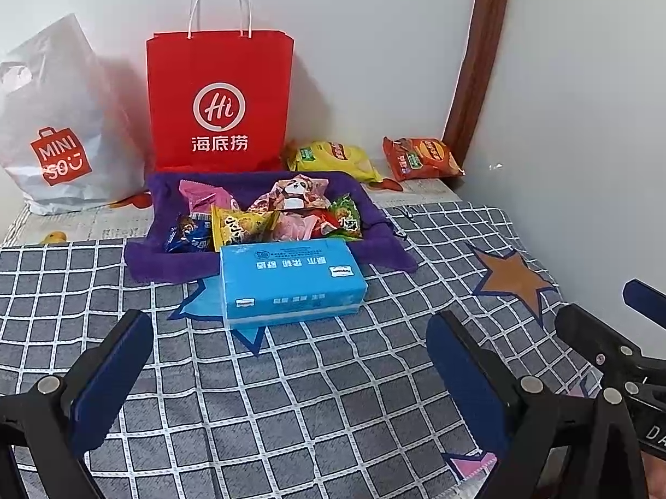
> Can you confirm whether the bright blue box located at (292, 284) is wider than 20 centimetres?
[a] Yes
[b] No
b
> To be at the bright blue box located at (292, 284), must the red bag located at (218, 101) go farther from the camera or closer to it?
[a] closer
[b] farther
a
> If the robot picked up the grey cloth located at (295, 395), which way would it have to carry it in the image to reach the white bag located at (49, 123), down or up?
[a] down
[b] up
b
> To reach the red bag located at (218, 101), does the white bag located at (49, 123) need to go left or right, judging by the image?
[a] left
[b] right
b
